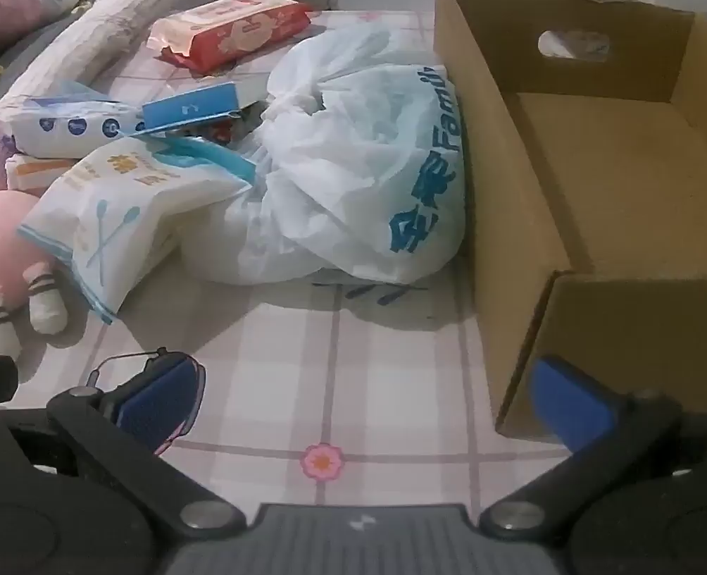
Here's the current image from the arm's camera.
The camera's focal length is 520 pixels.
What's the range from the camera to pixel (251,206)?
I'd say 10.0 inches.
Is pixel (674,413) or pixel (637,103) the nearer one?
Pixel (674,413) is closer to the camera.
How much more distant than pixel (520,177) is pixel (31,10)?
17.0 inches behind.
